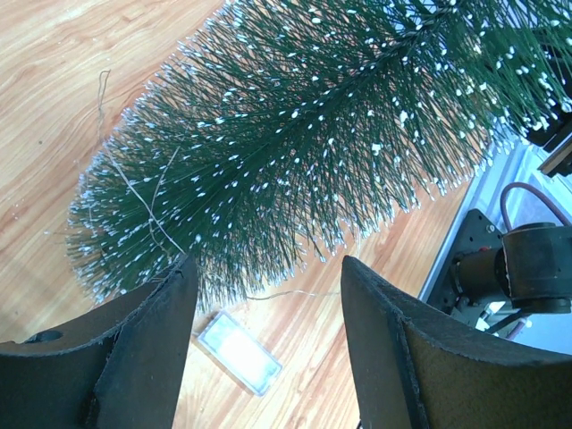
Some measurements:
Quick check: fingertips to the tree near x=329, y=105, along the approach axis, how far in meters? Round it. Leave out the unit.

0.04

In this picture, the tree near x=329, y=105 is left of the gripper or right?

right

